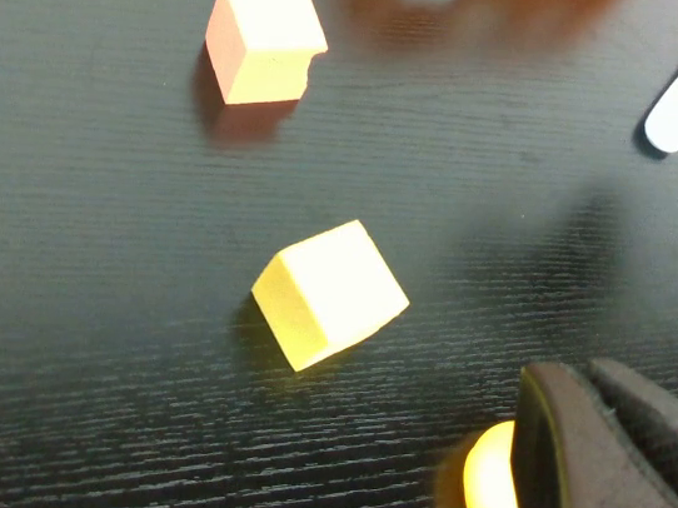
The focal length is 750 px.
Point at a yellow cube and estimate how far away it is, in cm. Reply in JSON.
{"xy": [328, 292], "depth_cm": 25.7}
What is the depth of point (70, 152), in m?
0.295
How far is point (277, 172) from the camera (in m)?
0.320
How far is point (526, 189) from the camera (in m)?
0.359
